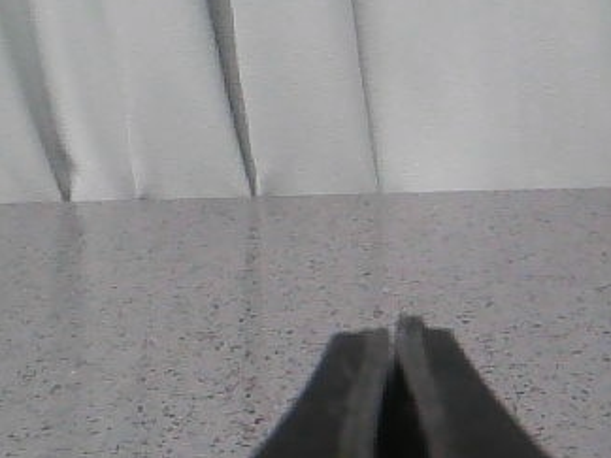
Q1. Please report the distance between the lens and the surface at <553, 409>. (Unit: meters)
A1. 0.345 m

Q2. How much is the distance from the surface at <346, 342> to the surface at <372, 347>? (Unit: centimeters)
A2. 0.4 cm

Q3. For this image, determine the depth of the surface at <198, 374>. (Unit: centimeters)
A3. 40.3 cm

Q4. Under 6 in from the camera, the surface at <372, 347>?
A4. yep

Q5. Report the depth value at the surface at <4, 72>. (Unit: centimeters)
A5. 66.9 cm

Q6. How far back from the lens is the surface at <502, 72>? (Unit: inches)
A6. 23.9 in

